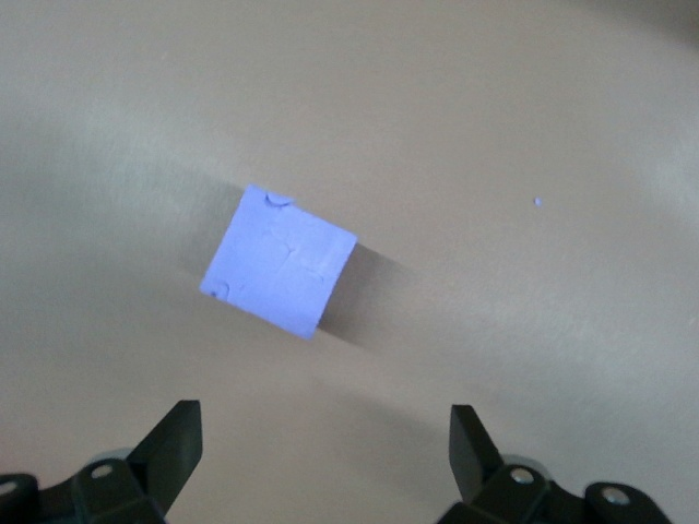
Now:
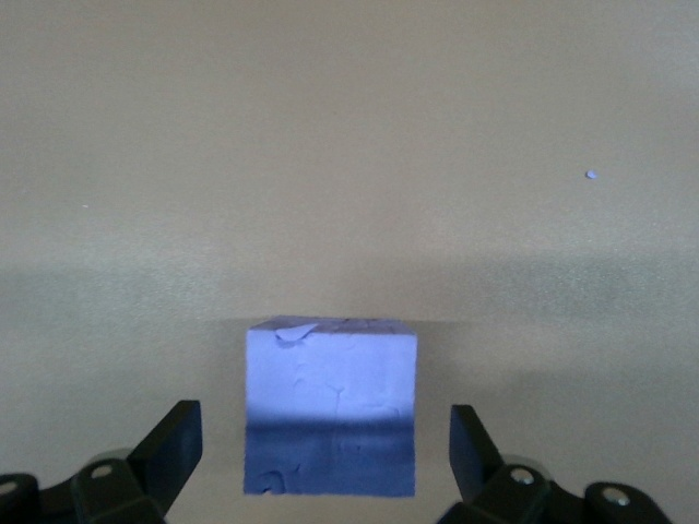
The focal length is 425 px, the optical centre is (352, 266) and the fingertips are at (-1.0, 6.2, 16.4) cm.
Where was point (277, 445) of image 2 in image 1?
[235, 268]
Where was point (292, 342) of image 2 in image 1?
[275, 204]
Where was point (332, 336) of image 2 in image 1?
[302, 213]
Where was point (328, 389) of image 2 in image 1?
[284, 246]
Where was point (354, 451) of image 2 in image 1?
[284, 292]
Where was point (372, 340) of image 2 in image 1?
[328, 227]
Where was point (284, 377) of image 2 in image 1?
[259, 225]
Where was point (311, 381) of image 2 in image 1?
[276, 236]
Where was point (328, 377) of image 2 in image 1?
[288, 237]
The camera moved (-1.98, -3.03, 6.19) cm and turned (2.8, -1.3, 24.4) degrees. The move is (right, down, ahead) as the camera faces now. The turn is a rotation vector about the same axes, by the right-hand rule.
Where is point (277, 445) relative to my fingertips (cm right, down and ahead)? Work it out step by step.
Same point in image 1: (235, 268)
Lens distortion: small
With the camera's turn undone = (235, 268) rotated by (-2.8, 1.3, -24.4) degrees = (260, 334)
Shift in y = 334 − 445 = -111 px
Pixels from centre = 334 − 266 = 68 px
Depth = (focal length × move down − pixels from centre × move ahead) ÷ shift = (425 × (-3.03) − 68 × 6.19) ÷ (-111) = (-1287.75 − 420.92) ÷ (-111) = -1708.67 ÷ (-111) = 15.4 cm
Right of the camera = (x − centre x) × depth ÷ focal length = (277 − 352) × 15.4 ÷ 425 = -2.7 cm
Down from the camera = (y − centre y) × depth ÷ focal length = (445 − 266) × 15.4 ÷ 425 = 6.5 cm
Offset = (right, down, depth) − fingertips = (-2.7, 6.5, 15.4) − (-1.0, 6.2, 16.4) = (-1.7, 0.3, -1.0) cm
Is that point where the fingertips would close? yes
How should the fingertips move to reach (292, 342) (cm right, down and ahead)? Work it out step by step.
Same point in image 1: (275, 204)
Lens distortion: small
With the camera's turn undone = (275, 204) rotated by (-2.8, 1.3, -24.4) degrees = (271, 260)
Shift in y = 260 − 342 = -82 px
Pixels from centre = 260 − 266 = -6 px
Depth = (focal length × move down − pixels from centre × move ahead) ÷ shift = (425 × (-3.03) − (-6) × 6.19) ÷ (-82) = (-1287.75 − (-37.14)) ÷ (-82) = -1250.61 ÷ (-82) = 15.3 cm
Right of the camera = (x − centre x) × depth ÷ focal length = (292 − 352) × 15.3 ÷ 425 = -2.2 cm
Down from the camera = (y − centre y) × depth ÷ focal length = (342 − 266) × 15.3 ÷ 425 = 2.7 cm
Offset = (right, down, depth) − fingertips = (-2.2, 2.7, 15.3) − (-1.0, 6.2, 16.4) = (-1.2, -3.5, -1.1) cm
Is that point where the fingertips would close? no
